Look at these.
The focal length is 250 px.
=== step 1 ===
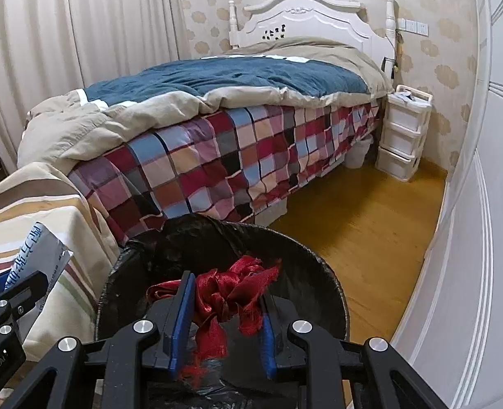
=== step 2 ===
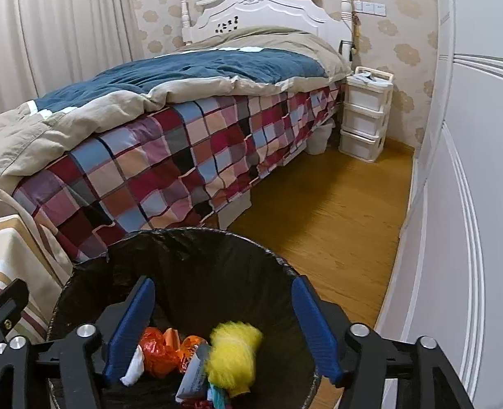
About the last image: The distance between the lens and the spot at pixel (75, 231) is 40.3 cm.
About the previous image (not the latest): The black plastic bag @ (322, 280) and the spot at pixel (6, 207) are 47.0 cm apart.
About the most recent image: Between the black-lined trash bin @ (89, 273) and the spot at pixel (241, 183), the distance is 63.4 cm.
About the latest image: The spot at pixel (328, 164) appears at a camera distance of 149.3 cm.
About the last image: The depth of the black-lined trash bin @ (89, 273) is 23.8 cm.
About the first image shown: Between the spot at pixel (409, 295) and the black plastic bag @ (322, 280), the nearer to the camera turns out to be the black plastic bag @ (322, 280).
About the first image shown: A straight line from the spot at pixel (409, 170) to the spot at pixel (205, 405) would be 168.6 cm long.
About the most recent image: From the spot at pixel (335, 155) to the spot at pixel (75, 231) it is 153.2 cm.
